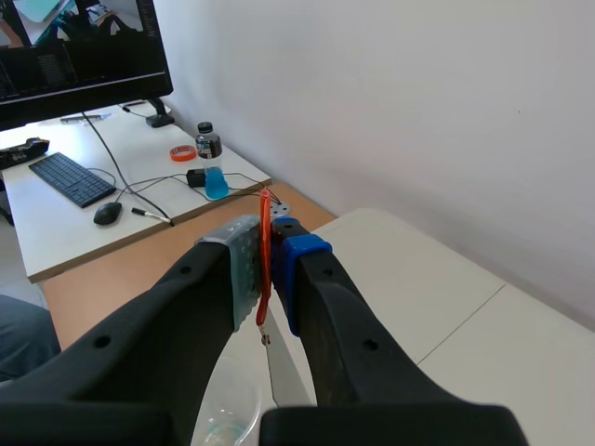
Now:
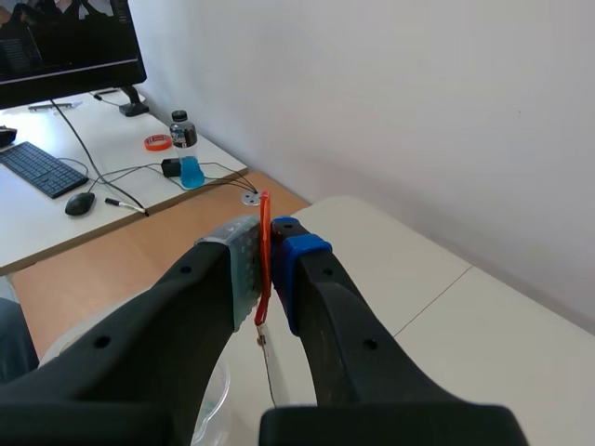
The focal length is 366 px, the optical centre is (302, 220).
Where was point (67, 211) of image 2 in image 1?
[95, 220]
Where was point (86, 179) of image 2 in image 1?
[114, 189]
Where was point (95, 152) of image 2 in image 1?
[122, 163]
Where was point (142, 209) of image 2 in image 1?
[167, 219]
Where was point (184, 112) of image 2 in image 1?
[210, 124]
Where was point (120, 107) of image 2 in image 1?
[147, 118]
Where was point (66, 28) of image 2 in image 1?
[98, 43]
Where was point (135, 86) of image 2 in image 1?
[161, 98]
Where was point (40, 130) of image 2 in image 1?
[71, 141]
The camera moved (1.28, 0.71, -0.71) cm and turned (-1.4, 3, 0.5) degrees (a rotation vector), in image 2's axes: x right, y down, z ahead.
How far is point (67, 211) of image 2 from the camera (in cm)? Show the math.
Match in image 1: (95, 220)
Lens distortion: small
With the camera's turn undone = (95, 220) rotated by (1.4, -3, -0.5) degrees = (69, 213)
Parallax in x = 69 - 67 = 2 px, too small to triangulate
Depth by eye: about 96.5 cm
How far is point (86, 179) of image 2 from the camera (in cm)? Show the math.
Match in image 1: (114, 189)
Lens distortion: small
With the camera's turn undone = (114, 189) rotated by (1.4, -3, -0.5) degrees = (88, 181)
Parallax in x = 88 - 86 = 2 px, too small to triangulate
Depth by eye: about 108.9 cm
